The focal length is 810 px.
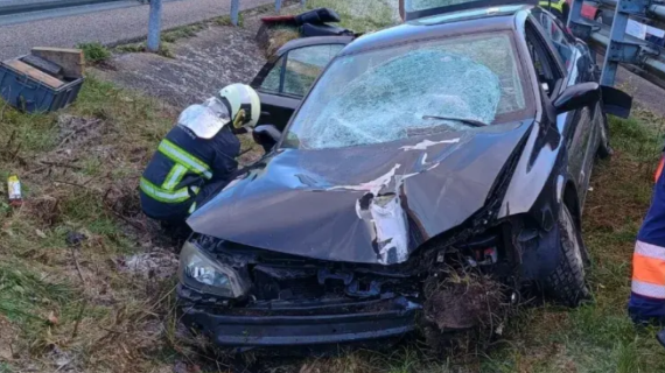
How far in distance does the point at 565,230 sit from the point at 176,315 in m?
1.90

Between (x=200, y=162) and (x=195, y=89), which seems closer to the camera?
(x=200, y=162)

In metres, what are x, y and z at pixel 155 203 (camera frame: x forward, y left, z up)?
(4.87, 1.06, -0.10)

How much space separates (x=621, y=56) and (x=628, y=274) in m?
3.88

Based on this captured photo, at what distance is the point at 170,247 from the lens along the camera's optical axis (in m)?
5.00

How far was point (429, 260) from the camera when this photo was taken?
350 cm

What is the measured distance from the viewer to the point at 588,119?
5216 mm

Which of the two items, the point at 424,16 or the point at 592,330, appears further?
the point at 424,16

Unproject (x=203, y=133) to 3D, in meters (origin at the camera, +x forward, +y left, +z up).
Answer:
(4.98, 0.79, 0.33)

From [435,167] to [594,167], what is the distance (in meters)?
3.28

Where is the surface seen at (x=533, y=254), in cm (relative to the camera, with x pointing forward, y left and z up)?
(373, -92, -31)

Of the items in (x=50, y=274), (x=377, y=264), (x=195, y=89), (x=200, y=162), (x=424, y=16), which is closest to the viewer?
(x=377, y=264)

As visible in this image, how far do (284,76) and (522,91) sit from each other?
2.45 m

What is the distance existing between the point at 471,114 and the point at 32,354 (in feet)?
7.90

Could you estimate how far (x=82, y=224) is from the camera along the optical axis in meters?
4.75

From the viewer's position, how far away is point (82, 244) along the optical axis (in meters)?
4.56

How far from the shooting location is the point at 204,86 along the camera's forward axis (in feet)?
27.9

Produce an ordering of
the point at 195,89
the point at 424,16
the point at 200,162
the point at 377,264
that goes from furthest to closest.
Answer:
the point at 195,89
the point at 424,16
the point at 200,162
the point at 377,264

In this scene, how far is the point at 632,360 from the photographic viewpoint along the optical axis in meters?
3.48

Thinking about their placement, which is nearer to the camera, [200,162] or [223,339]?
[223,339]

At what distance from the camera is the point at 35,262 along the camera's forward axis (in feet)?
13.8

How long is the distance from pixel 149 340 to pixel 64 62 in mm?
3276

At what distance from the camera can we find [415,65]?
185 inches
